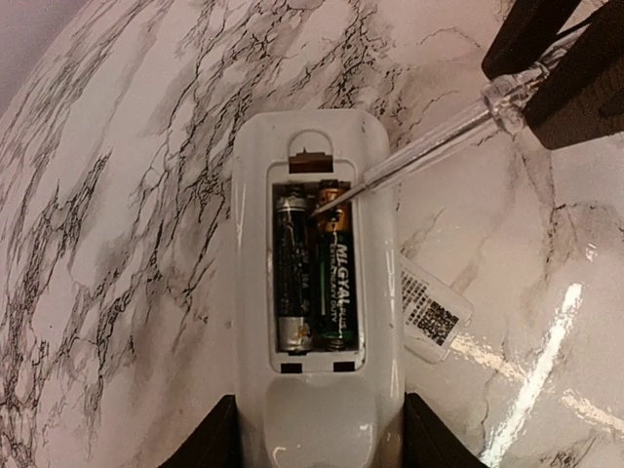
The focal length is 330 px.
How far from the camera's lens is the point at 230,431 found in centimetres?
7.8

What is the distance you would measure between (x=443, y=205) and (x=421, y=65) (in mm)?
67

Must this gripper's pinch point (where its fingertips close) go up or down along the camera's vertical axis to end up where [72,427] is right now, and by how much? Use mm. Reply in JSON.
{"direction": "down", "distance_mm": 50}

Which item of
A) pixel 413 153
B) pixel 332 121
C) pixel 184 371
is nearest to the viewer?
pixel 413 153

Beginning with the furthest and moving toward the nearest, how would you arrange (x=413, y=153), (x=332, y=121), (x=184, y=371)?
(x=184, y=371) > (x=332, y=121) > (x=413, y=153)

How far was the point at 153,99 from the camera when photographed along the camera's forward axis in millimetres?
167

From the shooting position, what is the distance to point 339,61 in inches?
5.44

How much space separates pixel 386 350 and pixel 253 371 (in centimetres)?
3.5

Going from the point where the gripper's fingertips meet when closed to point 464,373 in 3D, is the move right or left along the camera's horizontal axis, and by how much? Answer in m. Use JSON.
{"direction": "right", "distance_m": 0.047}

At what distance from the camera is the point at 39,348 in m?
0.147

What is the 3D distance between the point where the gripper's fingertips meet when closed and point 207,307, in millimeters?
60

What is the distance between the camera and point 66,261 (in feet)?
0.506

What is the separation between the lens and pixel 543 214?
0.100 m

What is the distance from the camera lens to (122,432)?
0.119 m

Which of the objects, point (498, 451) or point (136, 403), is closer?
point (498, 451)

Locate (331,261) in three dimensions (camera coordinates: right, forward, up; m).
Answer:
(0.004, 0.087, -0.006)

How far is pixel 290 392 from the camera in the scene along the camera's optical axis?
7.8 centimetres

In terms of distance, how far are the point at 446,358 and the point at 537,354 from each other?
0.108 ft

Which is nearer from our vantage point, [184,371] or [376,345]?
[376,345]

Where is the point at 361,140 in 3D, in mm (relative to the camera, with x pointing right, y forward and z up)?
(13, 95, 30)

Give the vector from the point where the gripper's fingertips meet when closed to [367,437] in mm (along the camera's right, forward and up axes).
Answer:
(12, -18, 2)

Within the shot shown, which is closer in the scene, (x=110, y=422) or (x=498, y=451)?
(x=498, y=451)

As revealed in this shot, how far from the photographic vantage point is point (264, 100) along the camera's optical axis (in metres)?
0.143

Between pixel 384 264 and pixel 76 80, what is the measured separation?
0.992ft

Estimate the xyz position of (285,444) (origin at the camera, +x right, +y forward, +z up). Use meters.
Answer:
(-0.009, 0.075, -0.053)

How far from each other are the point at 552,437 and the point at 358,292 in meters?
0.088

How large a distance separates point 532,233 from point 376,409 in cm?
7.9
